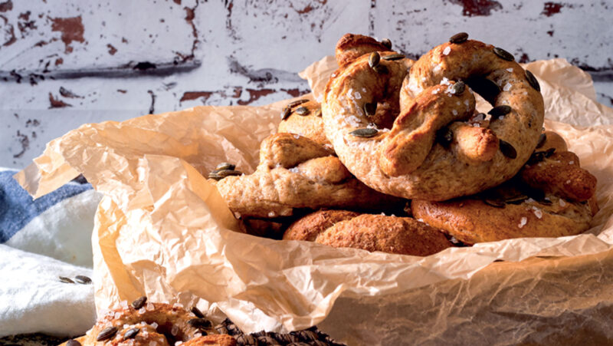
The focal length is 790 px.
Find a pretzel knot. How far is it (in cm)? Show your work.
Position in the image: (434, 119)
Edge pixels: (325, 122), (542, 116)
Span in the image = √((542 − 325)² + (122 − 116)²) = 217 px
True span ≈ 11.0 cm
Distance = focal length × true span / span in the image = 790 × 11.0 / 217 = 40.0 cm
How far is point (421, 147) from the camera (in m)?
0.379
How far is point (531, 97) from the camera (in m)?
0.406
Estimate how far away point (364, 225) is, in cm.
38.8
